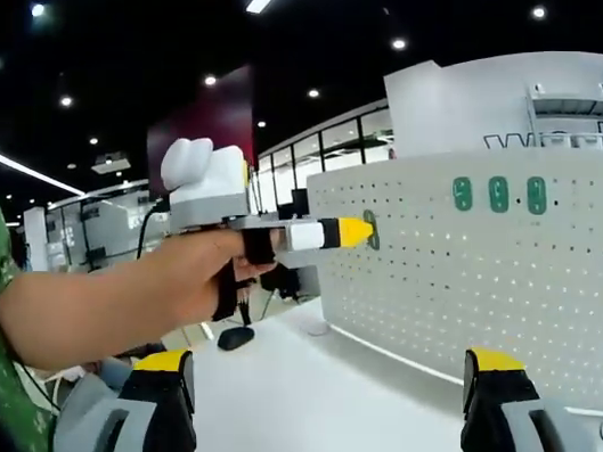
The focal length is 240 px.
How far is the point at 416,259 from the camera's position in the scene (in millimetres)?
337

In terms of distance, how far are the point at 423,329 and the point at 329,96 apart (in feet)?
13.621

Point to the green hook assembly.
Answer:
[374,239]

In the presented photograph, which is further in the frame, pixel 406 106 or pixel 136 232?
pixel 136 232

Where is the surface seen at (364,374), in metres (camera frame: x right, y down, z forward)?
(0.110, 0.273, 0.373)

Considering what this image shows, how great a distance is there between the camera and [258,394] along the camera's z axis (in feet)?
1.163

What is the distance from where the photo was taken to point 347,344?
47.8 cm

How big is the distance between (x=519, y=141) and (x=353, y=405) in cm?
268.5

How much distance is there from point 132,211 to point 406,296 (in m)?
6.681

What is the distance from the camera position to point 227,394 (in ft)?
1.166

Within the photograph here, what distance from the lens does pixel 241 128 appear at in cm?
64.8

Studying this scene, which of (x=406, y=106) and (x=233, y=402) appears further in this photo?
(x=406, y=106)

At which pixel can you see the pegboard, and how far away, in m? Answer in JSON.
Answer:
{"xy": [530, 290], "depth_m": 0.187}

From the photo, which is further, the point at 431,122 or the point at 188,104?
the point at 431,122

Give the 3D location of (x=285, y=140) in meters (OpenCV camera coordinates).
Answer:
(-0.401, -1.989, 5.367)

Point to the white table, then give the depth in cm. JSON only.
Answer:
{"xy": [325, 416], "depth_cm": 28.7}

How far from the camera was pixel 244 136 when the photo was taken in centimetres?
64.6

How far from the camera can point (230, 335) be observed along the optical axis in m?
0.529

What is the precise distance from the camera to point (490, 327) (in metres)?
0.236

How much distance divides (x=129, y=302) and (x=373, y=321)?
1.396ft
